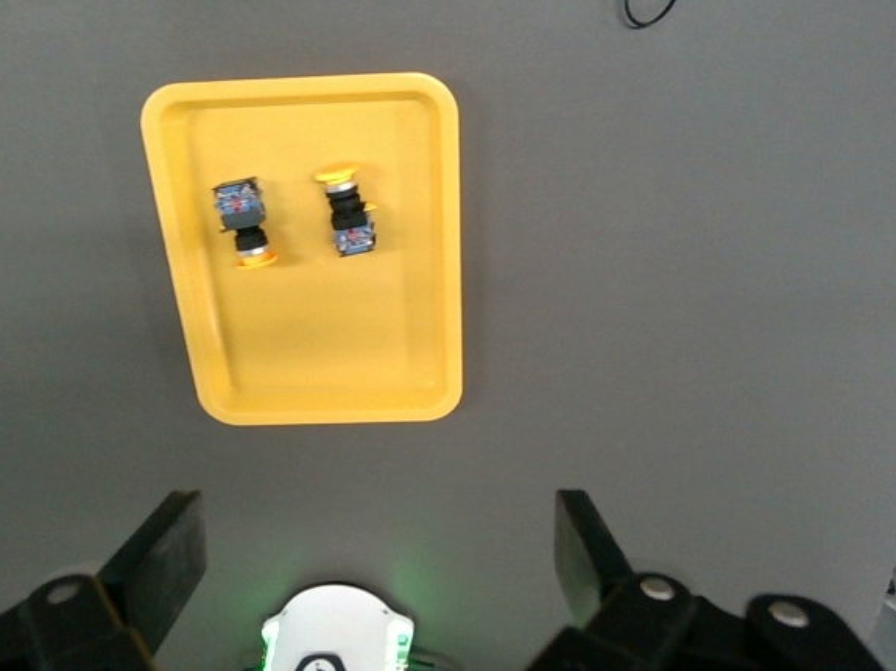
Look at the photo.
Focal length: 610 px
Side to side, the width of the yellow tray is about twenty-six centimetres.
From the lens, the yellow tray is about sixty-one centimetres away.
